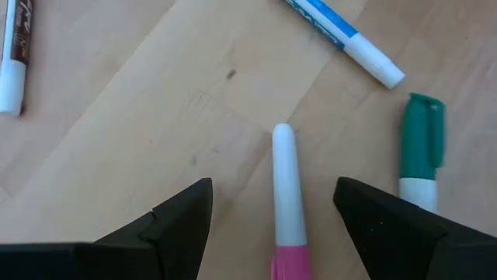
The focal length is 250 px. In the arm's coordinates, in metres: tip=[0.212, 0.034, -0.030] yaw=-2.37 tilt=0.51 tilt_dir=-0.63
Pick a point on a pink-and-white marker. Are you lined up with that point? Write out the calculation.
Pink-and-white marker: at (286, 194)
Where the gripper would land: (273, 186)
Offset right in the picture ≈ 0.005 m
Offset up in the picture ≈ -0.002 m
Picture right, in the arm's axes = (cos(yaw), sin(yaw)) = (cos(-2.37), sin(-2.37)) = (-0.717, -0.697)
Picture up, in the arm's axes = (-sin(yaw), cos(yaw)) = (0.697, -0.717)
Move = offset right × picture right + offset up × picture up = 0.005 × (-0.717, -0.697) + (-0.002) × (0.697, -0.717) = (-0.005, -0.002) m
New position = tip + move = (0.212, 0.034) + (-0.005, -0.002) = (0.207, 0.032) m
Distance to move = √((-0.005)² + (-0.002)²) = 0.005 m
Lined up (within 0.02 m)? 0.005 < 0.02, so yes
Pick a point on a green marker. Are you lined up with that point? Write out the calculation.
Green marker: at (421, 152)
Where the gripper would land: (273, 186)
Offset right in the picture ≈ 0.049 m
Offset up in the picture ≈ 0.012 m
Picture right, in the arm's axes = (cos(yaw), sin(yaw)) = (cos(-2.37), sin(-2.37)) = (-0.717, -0.697)
Picture up, in the arm's axes = (-sin(yaw), cos(yaw)) = (0.697, -0.717)
Move = offset right × picture right + offset up × picture up = 0.049 × (-0.717, -0.697) + 0.012 × (0.697, -0.717) = (-0.027, -0.043) m
New position = tip + move = (0.212, 0.034) + (-0.027, -0.043) = (0.185, -0.009) m
Distance to move = √((-0.027)² + (-0.043)²) = 0.051 m
Lined up (within 0.02 m)? 0.051 ≥ 0.02, so no
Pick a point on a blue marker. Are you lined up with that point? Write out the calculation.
Blue marker: at (341, 35)
Where the gripper would land: (273, 186)
Offset right in the picture ≈ 0.027 m
Offset up in the picture ≈ 0.056 m
Picture right, in the arm's axes = (cos(yaw), sin(yaw)) = (cos(-2.37), sin(-2.37)) = (-0.717, -0.697)
Picture up, in the arm's axes = (-sin(yaw), cos(yaw)) = (0.697, -0.717)
Move = offset right × picture right + offset up × picture up = 0.027 × (-0.717, -0.697) + 0.056 × (0.697, -0.717) = (0.020, -0.059) m
New position = tip + move = (0.212, 0.034) + (0.020, -0.059) = (0.232, -0.025) m
Distance to move = √(0.020² + (-0.059)²) = 0.062 m
Lined up (within 0.02 m)? 0.062 ≥ 0.02, so no
